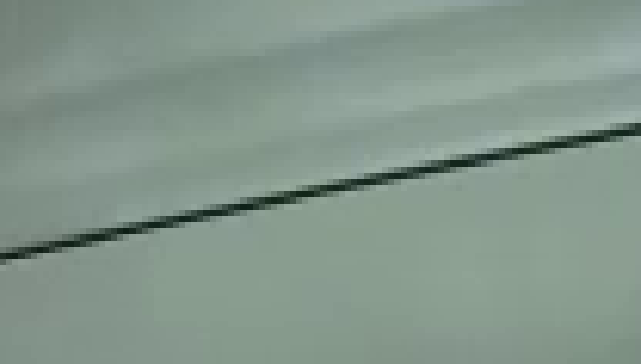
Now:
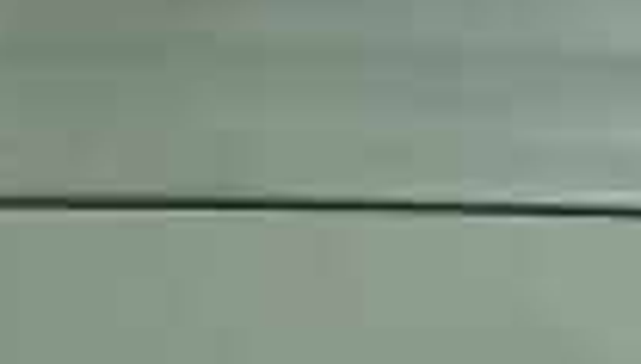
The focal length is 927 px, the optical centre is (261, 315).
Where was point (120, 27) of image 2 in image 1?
out of view
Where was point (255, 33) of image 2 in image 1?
[82, 72]
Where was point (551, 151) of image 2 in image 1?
[377, 120]
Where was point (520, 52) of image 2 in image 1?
[330, 34]
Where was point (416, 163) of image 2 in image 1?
[252, 160]
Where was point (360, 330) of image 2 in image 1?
[229, 324]
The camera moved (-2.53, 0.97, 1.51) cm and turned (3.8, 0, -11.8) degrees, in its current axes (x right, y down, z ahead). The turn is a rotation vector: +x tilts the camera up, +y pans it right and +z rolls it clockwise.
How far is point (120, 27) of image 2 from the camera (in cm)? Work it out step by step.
Match in image 1: out of view, so can't triangulate
Depth by eye: about 17.0 cm
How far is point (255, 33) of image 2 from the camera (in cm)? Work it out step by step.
Match in image 1: (82, 72)
Lens distortion: small
Without the rotation = (82, 72) rotated by (-3.8, 0, 11.8) degrees = (131, 106)
Disparity in x = 131 - 255 = -124 px
Pixels from centre = 131 - 261 = -130 px
Depth = (focal length * move right - pixels from centre * move ahead) / disparity = (927 * (-2.53) - (-130) * 1.51) / (-124) = (-2345.31 - (-196.3)) / (-124) = -2149.01 / (-124) = 17.3 cm
